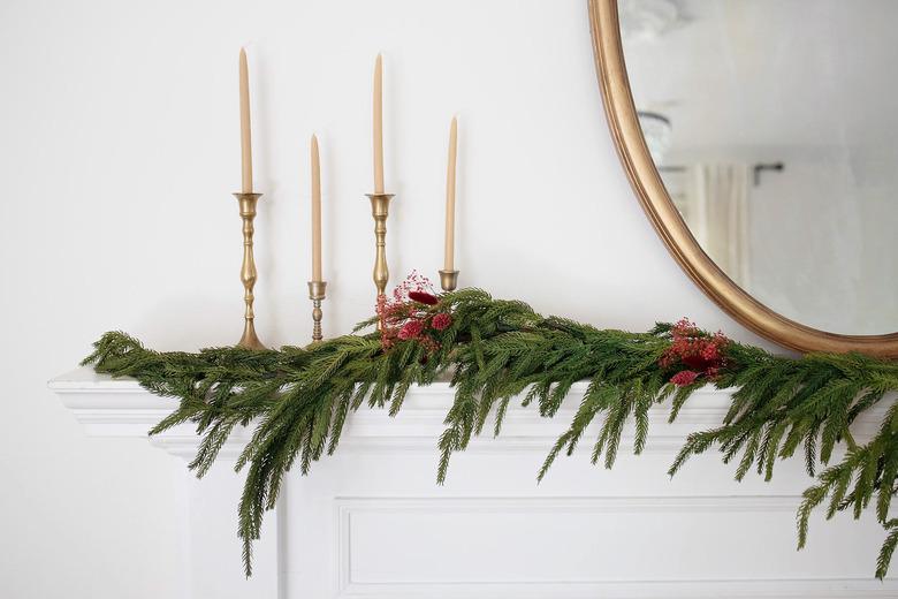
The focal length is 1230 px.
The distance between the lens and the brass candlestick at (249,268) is 1.80 m.
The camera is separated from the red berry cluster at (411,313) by 1.70 m.
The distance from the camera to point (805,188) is 1.82 m.
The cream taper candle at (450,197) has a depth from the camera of 1.79 m.
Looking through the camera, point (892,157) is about 1.82 m away.
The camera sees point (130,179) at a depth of 1.86 m.
